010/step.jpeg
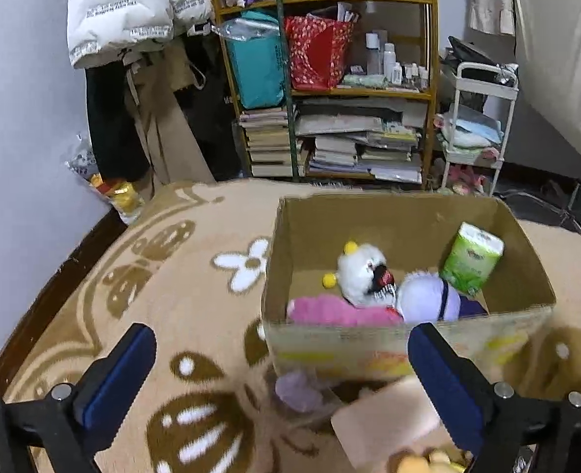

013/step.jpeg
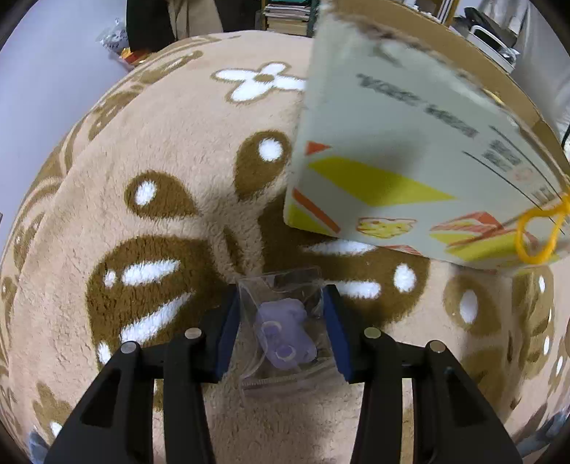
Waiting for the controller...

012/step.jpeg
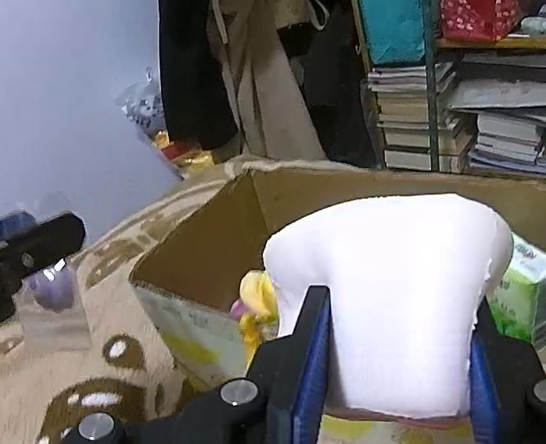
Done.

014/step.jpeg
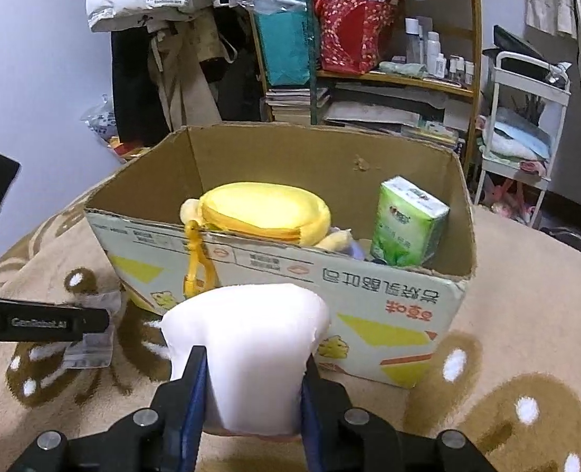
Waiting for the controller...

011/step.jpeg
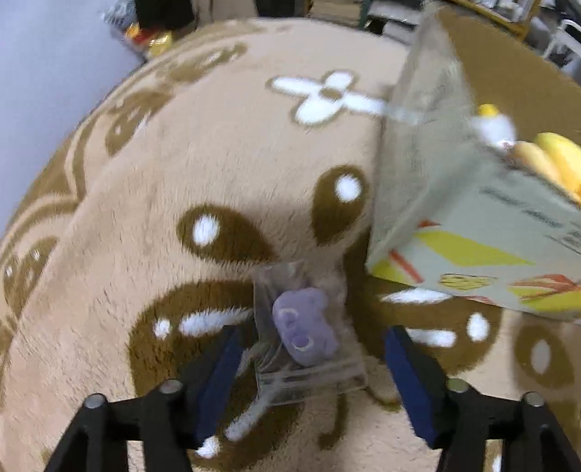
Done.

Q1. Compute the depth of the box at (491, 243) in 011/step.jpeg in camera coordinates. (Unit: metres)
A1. 0.083

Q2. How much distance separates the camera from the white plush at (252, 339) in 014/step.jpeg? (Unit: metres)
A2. 0.109

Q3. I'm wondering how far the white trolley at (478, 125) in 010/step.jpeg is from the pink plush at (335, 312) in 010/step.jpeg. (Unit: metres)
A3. 0.862

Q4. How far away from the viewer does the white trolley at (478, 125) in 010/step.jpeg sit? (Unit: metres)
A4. 0.781

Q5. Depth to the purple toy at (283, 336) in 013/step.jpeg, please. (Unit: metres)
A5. 0.113

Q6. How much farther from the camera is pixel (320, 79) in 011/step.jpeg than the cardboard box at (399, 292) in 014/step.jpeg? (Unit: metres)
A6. 0.088

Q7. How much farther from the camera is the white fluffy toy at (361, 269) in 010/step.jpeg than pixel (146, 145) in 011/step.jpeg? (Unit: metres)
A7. 0.113

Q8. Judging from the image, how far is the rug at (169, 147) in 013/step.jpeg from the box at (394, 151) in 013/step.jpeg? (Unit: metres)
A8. 0.157

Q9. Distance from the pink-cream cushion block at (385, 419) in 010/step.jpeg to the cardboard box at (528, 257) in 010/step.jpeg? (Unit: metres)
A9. 0.197

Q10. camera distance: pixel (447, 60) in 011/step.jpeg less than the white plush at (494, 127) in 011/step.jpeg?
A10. Yes

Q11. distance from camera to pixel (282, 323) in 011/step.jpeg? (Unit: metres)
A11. 0.143

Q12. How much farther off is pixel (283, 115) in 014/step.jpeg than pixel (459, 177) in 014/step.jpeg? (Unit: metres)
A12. 0.861

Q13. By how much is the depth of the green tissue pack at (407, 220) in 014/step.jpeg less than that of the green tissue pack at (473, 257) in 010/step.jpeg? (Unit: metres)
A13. 0.047

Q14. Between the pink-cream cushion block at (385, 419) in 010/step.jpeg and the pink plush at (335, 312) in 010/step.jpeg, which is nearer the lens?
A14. pink-cream cushion block

